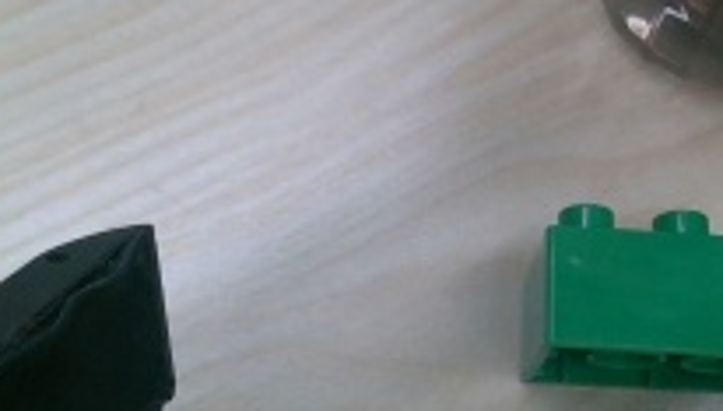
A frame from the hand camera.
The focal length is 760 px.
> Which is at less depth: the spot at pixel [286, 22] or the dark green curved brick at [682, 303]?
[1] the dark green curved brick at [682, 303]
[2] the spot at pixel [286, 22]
[1] the dark green curved brick at [682, 303]
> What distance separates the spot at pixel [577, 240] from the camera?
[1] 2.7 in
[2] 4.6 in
[2] 4.6 in
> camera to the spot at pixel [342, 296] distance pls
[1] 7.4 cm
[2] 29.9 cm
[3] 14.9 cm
[3] 14.9 cm
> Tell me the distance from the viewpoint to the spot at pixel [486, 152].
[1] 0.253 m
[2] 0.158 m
[2] 0.158 m
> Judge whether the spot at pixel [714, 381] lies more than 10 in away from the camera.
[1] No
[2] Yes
[1] No
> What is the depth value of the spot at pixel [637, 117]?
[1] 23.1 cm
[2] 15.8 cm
[2] 15.8 cm
